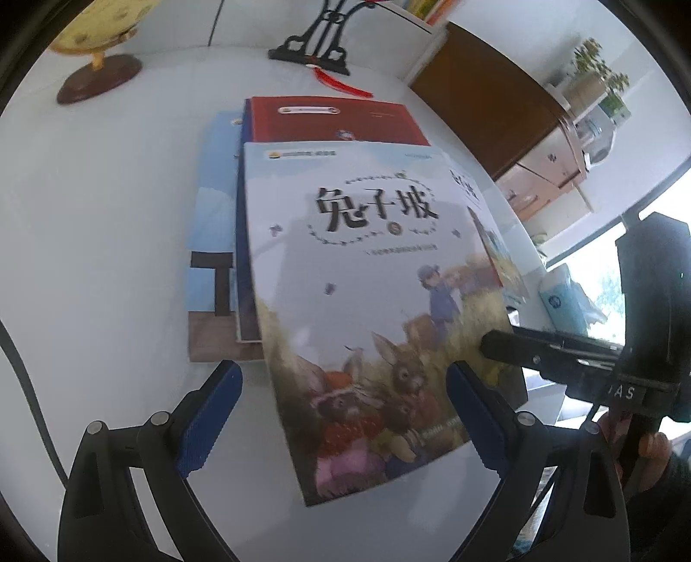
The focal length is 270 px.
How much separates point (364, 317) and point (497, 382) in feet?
0.338

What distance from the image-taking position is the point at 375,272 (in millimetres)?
149

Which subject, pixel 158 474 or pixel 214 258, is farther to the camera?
pixel 214 258

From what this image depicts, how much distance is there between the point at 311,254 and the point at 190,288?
0.230ft

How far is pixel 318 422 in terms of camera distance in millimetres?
111

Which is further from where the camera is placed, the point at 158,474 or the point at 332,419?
the point at 332,419

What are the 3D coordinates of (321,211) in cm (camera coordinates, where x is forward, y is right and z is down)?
(15.4, -1.2, -4.6)

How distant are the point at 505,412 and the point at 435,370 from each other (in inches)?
2.71

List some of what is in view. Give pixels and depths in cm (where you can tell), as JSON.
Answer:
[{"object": "blue tissue pack", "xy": [561, 298], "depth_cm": 31.4}, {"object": "black ornament stand", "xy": [315, 52]}, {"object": "brown cabinet", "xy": [483, 90], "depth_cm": 40.3}, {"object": "rabbit picture book", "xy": [367, 294], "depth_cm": 14.3}, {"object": "red book", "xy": [332, 118], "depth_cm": 19.9}, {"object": "pale blue book", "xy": [212, 241], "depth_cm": 14.2}]

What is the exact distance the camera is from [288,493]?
108mm

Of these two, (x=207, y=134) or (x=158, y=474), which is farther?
(x=207, y=134)

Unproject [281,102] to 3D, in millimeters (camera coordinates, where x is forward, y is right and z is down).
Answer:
(194, -55, -169)

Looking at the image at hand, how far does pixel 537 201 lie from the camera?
93.3 centimetres

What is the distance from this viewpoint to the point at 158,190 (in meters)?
0.146

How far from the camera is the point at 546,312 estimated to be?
33.6 centimetres

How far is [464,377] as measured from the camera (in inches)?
3.57

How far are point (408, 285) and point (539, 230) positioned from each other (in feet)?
5.958

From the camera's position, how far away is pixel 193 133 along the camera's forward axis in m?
0.180
